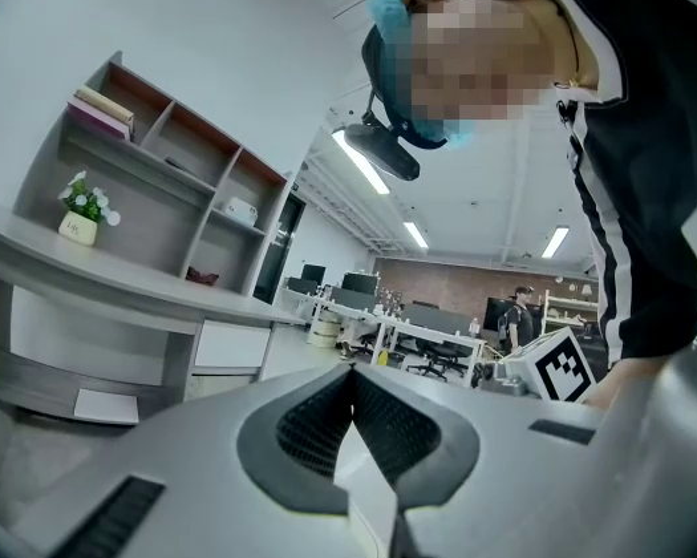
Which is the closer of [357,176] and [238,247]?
[238,247]

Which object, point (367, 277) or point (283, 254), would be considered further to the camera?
point (283, 254)

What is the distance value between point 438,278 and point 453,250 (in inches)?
31.47

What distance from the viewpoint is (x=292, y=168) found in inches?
38.98

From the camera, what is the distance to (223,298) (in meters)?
0.56

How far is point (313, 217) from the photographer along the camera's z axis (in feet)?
14.43

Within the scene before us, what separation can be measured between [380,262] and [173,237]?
536.3 cm

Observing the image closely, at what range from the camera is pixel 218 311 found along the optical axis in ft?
1.47

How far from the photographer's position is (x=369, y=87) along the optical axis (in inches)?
60.96

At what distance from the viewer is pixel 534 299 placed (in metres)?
3.50

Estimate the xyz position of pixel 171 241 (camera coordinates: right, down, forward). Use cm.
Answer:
(-67.9, -13.7, 61.3)

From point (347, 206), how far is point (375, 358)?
315.3cm

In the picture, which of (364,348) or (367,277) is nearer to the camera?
(367,277)

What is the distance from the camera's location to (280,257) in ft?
13.35

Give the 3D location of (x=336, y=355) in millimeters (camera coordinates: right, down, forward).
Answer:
(-182, 1175, 2978)

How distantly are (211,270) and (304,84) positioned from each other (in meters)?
1.21

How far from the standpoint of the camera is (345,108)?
1885mm
